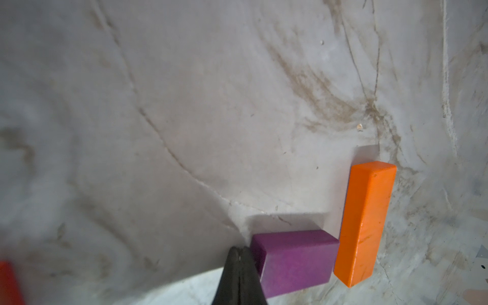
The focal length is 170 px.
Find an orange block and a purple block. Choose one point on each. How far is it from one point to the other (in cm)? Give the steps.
Orange block: pixel (371, 178), depth ≈ 10.5 cm
Purple block: pixel (293, 256), depth ≈ 9.4 cm
Offset across the image ≈ 6.5 cm
Depth offset = 10.5 − 9.4 = 1.1 cm
Total distance = √(offset across the image² + depth offset²) = √(6.5² + 1.1²) = 6.6 cm
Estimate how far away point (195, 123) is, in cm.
7.0
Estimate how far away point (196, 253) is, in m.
0.084
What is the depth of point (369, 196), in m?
0.108
